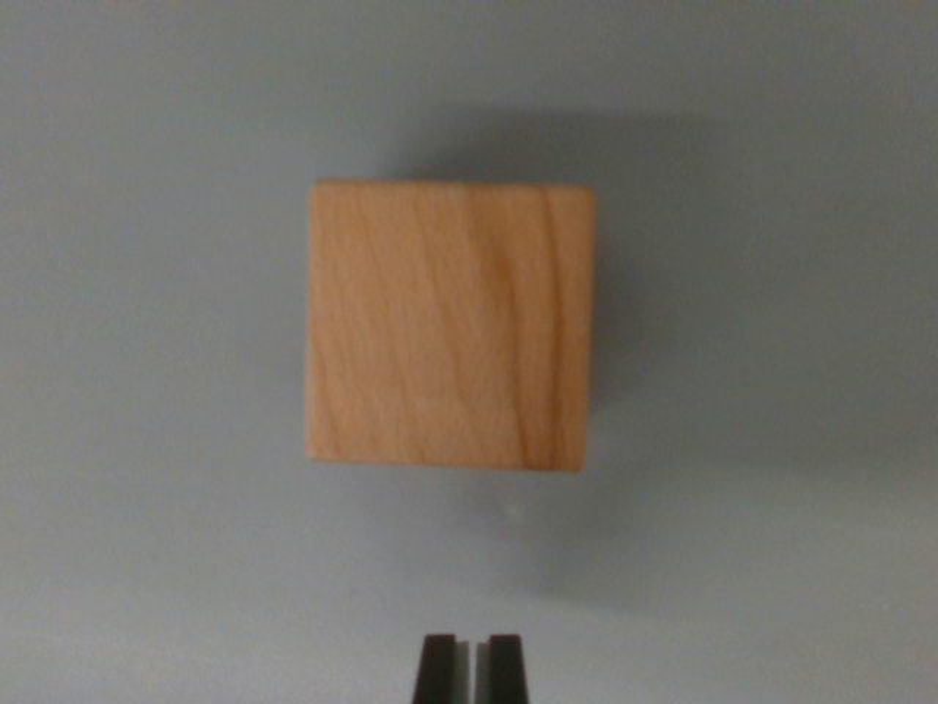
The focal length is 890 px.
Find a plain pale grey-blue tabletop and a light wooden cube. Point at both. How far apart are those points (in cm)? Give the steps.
Plain pale grey-blue tabletop: pixel (147, 558), depth ~ 18.4 cm
Light wooden cube: pixel (452, 323), depth ~ 13.7 cm
Gap across the image ~ 7.8 cm
Depth gap = 18.4 - 13.7 = 4.7 cm
Distance = sqrt(gap across the image**2 + depth gap**2) = sqrt(7.8**2 + 4.7**2) = 9.1 cm
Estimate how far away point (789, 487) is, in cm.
18.0
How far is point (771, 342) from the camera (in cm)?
17.8
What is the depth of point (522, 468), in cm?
13.9
